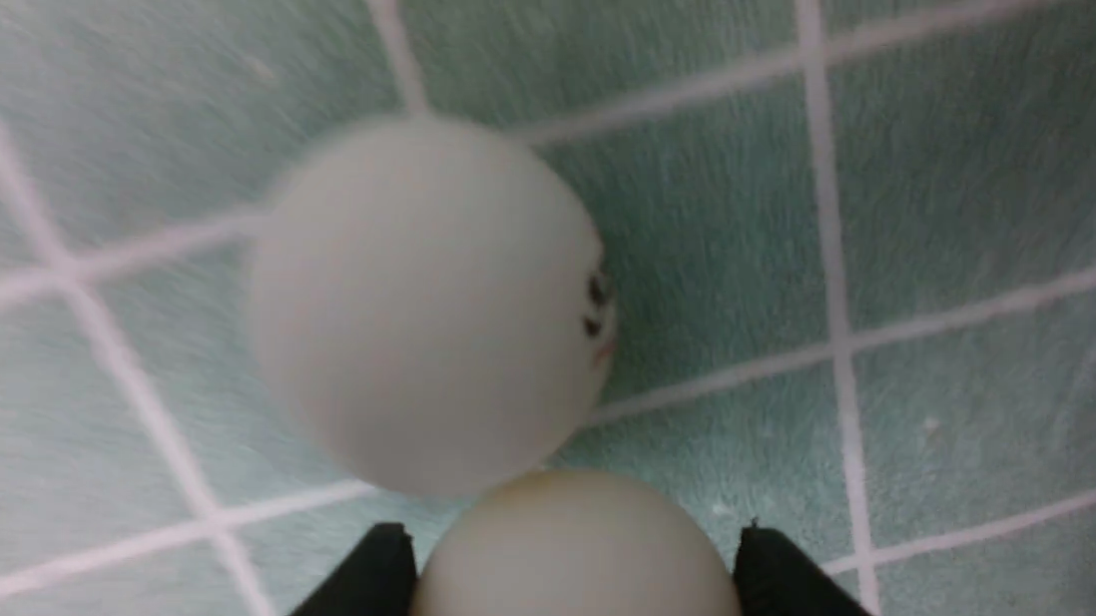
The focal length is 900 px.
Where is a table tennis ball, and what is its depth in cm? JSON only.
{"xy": [575, 615], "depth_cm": 9.0}
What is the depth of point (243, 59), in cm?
10.3
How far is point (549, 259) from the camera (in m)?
0.09
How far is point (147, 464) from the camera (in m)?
0.13
